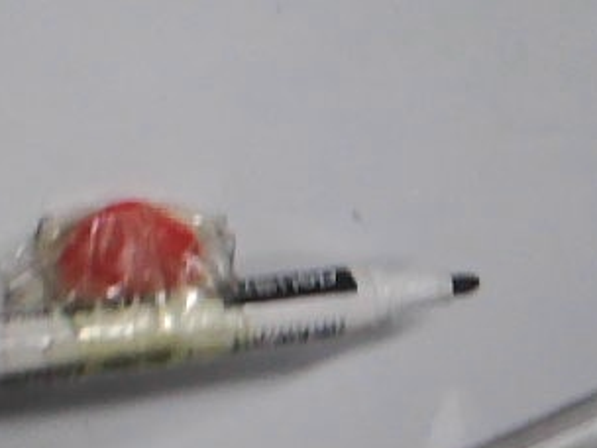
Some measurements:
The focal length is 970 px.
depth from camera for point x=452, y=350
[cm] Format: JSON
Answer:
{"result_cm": 24.4}
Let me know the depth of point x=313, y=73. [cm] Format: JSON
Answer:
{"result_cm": 20.7}
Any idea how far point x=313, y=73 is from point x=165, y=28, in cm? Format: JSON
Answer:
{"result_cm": 3.4}
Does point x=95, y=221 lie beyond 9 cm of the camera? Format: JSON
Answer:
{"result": true}
